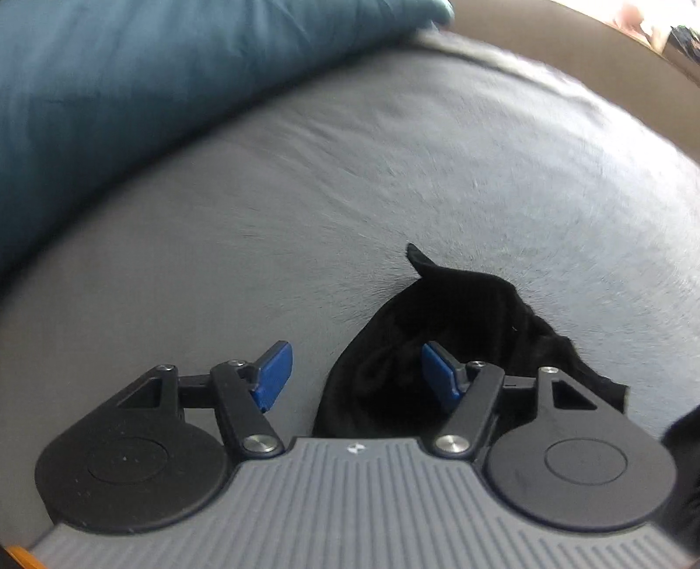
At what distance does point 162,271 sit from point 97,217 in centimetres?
13.4

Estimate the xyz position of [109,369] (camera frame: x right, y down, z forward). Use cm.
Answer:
(-15.4, 5.2, 15.7)

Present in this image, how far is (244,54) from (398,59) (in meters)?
0.21

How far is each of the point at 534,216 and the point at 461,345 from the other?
0.350ft

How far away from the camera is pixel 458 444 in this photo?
0.194 feet

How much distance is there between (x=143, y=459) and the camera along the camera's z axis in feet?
0.15

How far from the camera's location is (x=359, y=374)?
133mm

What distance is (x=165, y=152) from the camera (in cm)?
26.4

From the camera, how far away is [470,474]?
51 mm

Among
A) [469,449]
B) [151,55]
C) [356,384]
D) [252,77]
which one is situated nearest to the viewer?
[469,449]

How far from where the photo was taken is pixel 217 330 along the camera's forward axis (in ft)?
0.56

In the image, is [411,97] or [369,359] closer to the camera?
[369,359]

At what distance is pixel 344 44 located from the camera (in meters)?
0.28

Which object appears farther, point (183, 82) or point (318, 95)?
point (318, 95)

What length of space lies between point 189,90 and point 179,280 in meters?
0.17

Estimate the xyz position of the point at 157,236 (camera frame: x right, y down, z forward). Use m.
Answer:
(-0.150, -0.038, 0.214)

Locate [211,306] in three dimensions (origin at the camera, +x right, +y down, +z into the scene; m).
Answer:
(-0.085, 0.012, 0.179)

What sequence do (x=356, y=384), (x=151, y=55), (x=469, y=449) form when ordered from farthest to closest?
(x=151, y=55), (x=356, y=384), (x=469, y=449)

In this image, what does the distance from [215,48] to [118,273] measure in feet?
0.66

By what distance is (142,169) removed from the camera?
26.1 centimetres

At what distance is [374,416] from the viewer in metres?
0.13

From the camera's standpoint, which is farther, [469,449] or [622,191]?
[622,191]

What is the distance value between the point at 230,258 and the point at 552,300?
0.19 meters
